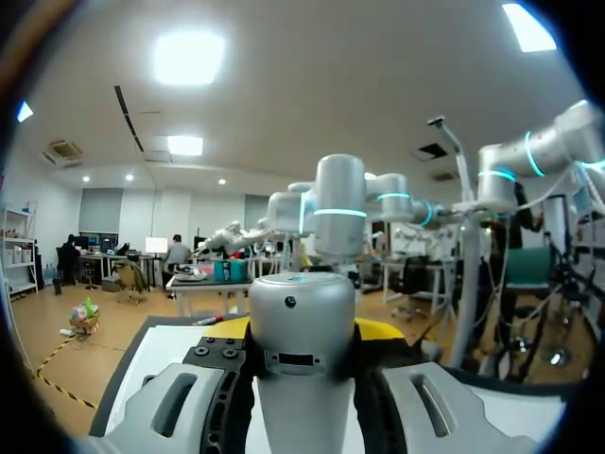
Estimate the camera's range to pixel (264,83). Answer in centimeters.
Maybe 159.1 centimeters.
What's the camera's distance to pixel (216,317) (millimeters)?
Maybe 647 millimeters.
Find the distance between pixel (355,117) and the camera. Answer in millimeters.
That's 2194 millimeters.
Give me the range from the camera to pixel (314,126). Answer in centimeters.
Depth: 244.7 centimeters.
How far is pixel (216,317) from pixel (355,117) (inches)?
100.6 inches
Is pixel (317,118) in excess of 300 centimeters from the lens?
no
